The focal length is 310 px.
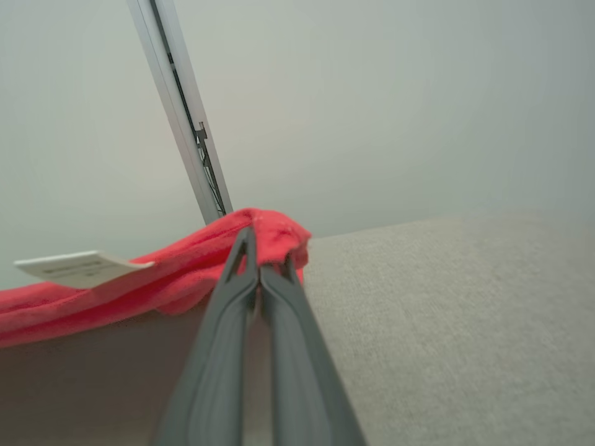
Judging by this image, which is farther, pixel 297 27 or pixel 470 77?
pixel 470 77

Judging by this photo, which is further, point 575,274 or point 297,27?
point 297,27

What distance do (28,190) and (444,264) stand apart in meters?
0.808

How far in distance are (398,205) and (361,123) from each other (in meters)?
0.204

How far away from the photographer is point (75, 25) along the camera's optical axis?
1.613ft

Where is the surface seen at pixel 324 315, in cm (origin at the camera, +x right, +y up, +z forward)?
(2.3, -7.9, 26.7)

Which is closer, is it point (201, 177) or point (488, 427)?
point (488, 427)

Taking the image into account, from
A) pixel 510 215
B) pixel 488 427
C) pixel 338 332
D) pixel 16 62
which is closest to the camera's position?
pixel 488 427

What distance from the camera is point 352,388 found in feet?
0.671

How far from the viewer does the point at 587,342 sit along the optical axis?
0.215m

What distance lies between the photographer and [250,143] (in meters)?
0.620

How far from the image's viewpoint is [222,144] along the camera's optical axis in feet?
2.025

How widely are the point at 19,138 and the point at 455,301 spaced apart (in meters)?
0.805

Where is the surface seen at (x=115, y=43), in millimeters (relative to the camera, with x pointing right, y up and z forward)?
(-331, 331, 513)

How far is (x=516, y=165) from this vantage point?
674 millimetres

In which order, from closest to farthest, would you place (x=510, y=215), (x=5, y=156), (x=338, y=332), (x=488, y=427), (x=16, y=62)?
1. (x=488, y=427)
2. (x=338, y=332)
3. (x=510, y=215)
4. (x=16, y=62)
5. (x=5, y=156)

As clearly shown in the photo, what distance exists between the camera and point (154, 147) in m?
0.600

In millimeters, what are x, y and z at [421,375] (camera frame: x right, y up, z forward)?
(81, -100, 208)

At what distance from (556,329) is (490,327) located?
4.2cm

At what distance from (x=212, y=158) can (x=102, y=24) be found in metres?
0.308

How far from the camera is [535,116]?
63.3cm

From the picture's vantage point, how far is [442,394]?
0.195 metres

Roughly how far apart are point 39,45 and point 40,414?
0.626 m
